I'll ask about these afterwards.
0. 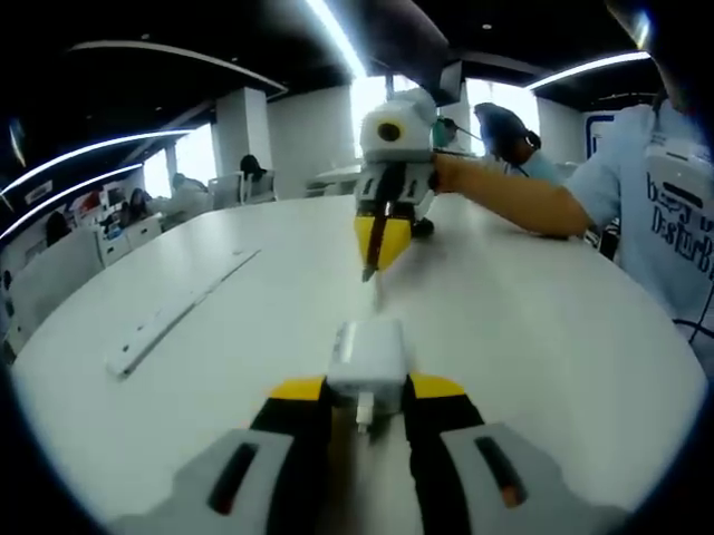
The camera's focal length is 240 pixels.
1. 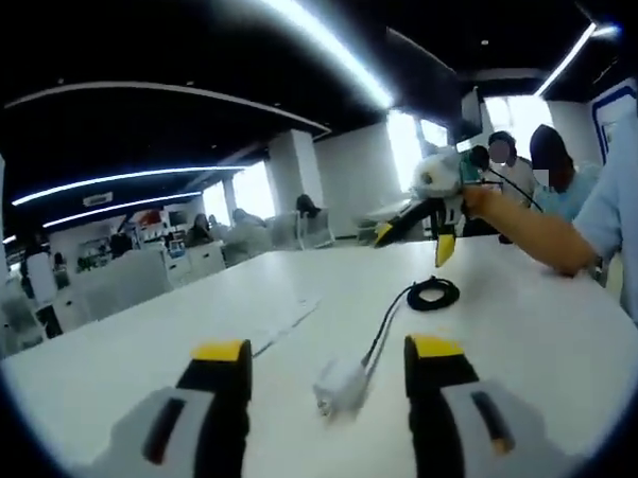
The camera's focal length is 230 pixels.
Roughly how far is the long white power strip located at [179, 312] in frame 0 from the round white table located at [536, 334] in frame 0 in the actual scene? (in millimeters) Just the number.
337
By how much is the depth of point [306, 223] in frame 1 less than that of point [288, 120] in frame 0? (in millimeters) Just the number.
1152
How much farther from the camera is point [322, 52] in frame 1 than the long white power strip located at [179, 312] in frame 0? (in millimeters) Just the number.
1924
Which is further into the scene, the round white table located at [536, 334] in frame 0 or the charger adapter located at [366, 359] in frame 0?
round white table
